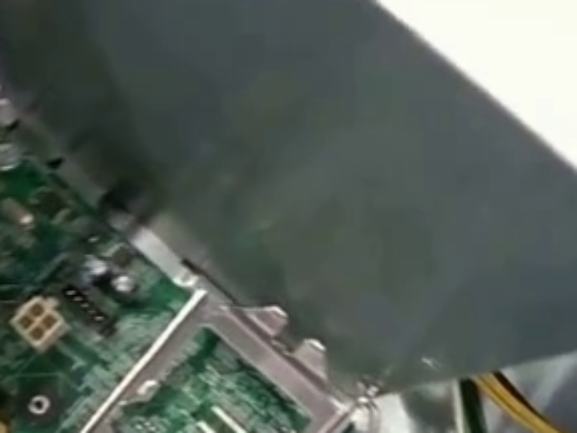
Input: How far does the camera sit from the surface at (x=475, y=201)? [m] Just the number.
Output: 0.105
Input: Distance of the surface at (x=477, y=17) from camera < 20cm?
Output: Yes.
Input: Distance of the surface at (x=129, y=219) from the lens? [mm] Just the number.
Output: 228
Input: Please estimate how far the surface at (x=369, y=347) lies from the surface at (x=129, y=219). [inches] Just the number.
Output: 3.5
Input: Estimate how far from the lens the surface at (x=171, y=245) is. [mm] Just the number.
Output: 226
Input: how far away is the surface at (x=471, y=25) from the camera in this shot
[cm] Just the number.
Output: 9.0
